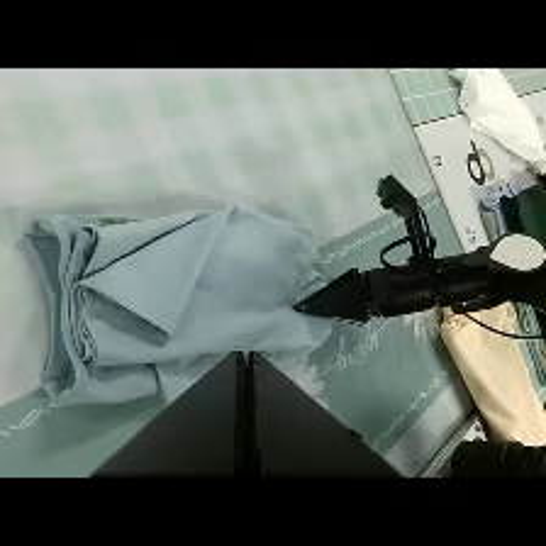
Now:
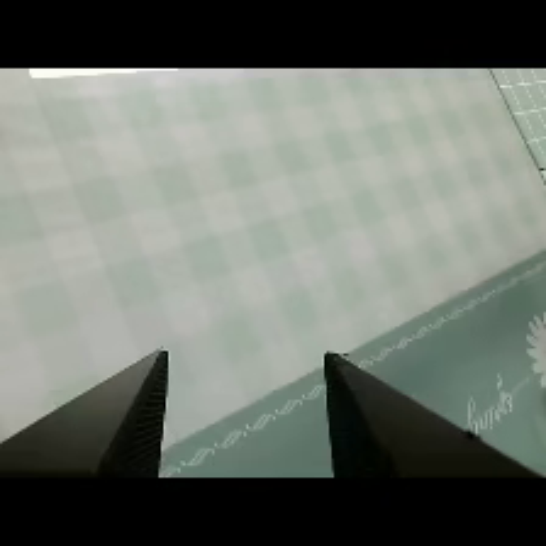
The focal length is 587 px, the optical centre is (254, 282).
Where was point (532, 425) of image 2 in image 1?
[395, 362]
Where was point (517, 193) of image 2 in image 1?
[391, 144]
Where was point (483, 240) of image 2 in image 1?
[358, 188]
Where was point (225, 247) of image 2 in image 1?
[95, 186]
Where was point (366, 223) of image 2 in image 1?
[245, 166]
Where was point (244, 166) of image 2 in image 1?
[117, 102]
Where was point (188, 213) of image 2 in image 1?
[55, 148]
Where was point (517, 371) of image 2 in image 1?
hidden
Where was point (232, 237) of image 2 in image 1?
[104, 176]
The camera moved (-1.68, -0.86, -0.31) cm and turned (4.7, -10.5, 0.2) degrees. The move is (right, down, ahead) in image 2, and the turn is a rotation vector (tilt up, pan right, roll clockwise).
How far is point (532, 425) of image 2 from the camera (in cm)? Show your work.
In image 1: (395, 362)
Lens distortion: small
Without the rotation = (395, 362) rotated by (-4.7, 10.5, -0.2) degrees = (519, 418)
Disparity in x = 519 - 532 = -13 px
Pixels from centre = 519 - 254 = 265 px
Depth = (focal length × move right - pixels from centre × move ahead) / disparity = (587 × (-1.68) - 265 × (-0.31)) / (-13) = (-986.16 - (-82.15)) / (-13) = -904.01 / (-13) = 69.5 cm
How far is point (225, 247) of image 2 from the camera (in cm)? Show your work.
In image 1: (95, 186)
Lens distortion: small
Without the rotation = (95, 186) rotated by (-4.7, 10.5, -0.2) degrees = (207, 238)
Disparity in x = 207 - 225 = -18 px
Pixels from centre = 207 - 254 = -47 px
Depth = (focal length × move right - pixels from centre × move ahead) / disparity = (587 × (-1.68) - (-47) × (-0.31)) / (-18) = (-986.16 - 14.57) / (-18) = -1000.73 / (-18) = 55.6 cm
